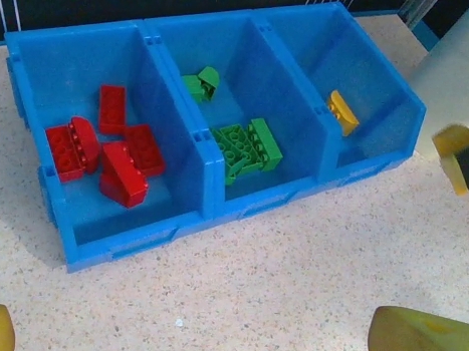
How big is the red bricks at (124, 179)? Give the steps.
True size ≈ 6.7 cm
Opposite edges: (124, 142), (124, 205)
Size in pixels = 205 − 142 = 63 px
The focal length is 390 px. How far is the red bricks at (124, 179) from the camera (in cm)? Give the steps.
Depth = focal length × true size ÷ size in pixels = 390 × 6.7 ÷ 63 = 41.5 cm
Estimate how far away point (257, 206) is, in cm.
44.0
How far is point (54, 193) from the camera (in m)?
0.325
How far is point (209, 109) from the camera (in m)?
0.550
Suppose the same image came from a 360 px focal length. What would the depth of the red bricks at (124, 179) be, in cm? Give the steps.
Depth = focal length × true size ÷ size in pixels = 360 × 6.7 ÷ 63 = 38.3 cm
